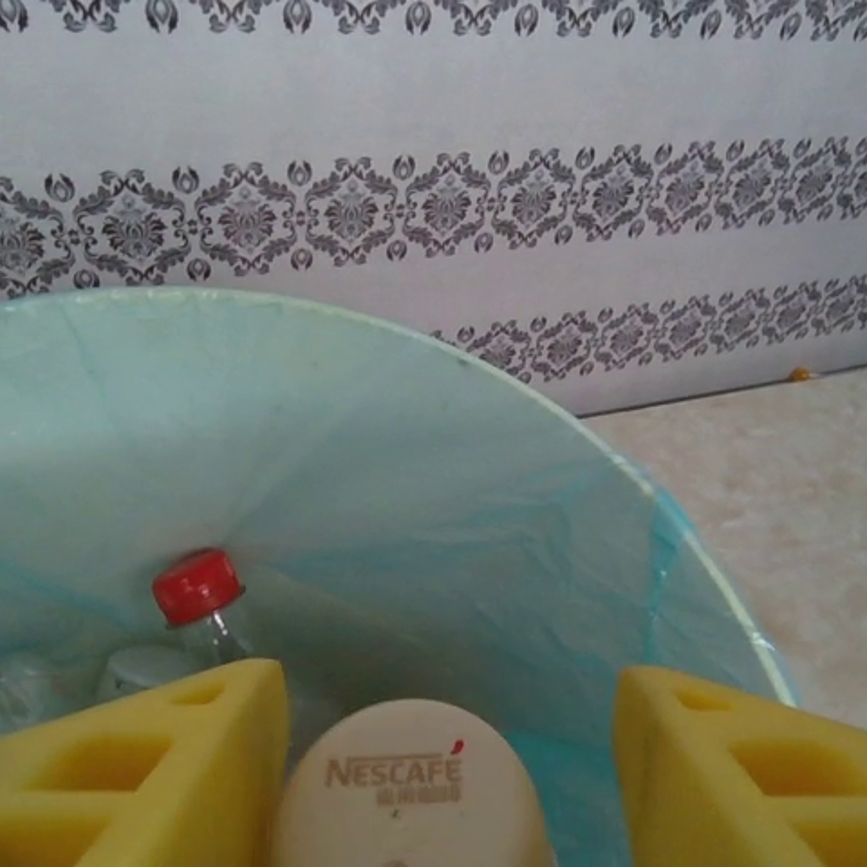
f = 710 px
The red-capped bottle at (197, 587) has a depth from the camera of 10.3 in.
Relative to the jaws, the side-to-side position of the Nescafe bottle at (405, 788) is 0.2 in to the left.
Compared with the fingertips, the red-capped bottle at (197, 587) sits off to the side by 3.7 in to the left.
